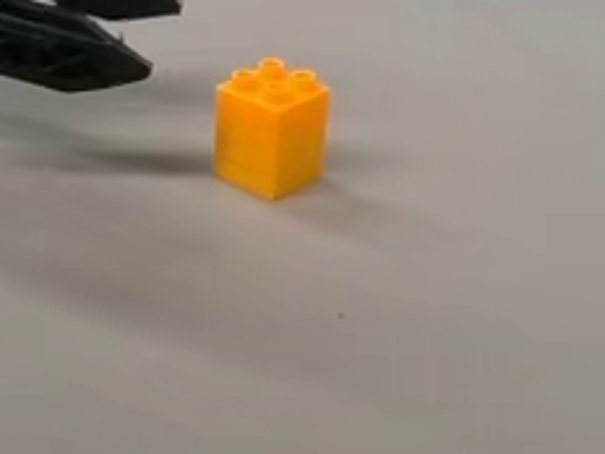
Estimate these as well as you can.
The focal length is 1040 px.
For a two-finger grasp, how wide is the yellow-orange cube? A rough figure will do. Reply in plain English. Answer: It measures about 4 cm.
